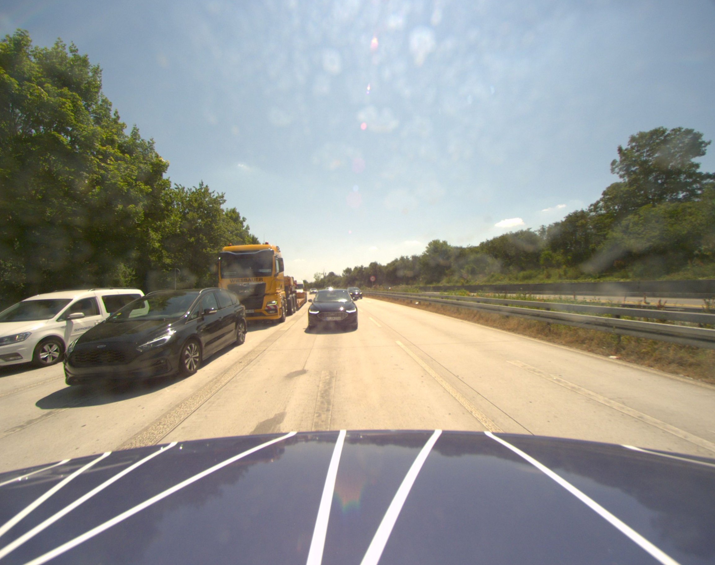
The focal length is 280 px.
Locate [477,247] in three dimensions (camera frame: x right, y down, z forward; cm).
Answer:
(1938, -558, 4709)

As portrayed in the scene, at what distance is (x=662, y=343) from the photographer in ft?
17.2

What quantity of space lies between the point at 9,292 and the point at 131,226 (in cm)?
864

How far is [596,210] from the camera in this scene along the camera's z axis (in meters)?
29.6

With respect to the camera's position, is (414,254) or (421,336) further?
(414,254)

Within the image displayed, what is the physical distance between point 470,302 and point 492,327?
9.45 ft

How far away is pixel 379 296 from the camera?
111ft

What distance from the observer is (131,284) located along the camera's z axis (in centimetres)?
1723

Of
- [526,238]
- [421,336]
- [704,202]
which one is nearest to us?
[421,336]

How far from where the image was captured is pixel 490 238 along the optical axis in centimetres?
4409

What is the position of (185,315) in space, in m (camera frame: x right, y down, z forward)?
(-4.00, 0.76, 6.30)

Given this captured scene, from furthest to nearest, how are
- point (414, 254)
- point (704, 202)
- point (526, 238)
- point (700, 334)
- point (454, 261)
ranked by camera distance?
point (414, 254) → point (454, 261) → point (526, 238) → point (704, 202) → point (700, 334)

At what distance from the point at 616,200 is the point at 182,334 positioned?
36.3 metres

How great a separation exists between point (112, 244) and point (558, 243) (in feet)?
132

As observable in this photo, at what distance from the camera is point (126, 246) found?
12.6 m

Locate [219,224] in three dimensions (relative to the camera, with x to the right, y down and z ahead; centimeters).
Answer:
(-1213, -501, 2406)

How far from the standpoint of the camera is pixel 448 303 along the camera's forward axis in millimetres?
14584

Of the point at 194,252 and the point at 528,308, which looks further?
the point at 194,252

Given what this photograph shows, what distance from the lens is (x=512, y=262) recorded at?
39.3 meters

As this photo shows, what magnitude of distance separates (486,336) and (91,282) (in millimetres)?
19381

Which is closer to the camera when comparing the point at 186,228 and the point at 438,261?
the point at 186,228

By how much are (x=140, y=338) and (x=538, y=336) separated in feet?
31.0

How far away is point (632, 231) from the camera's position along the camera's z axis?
75.2 ft
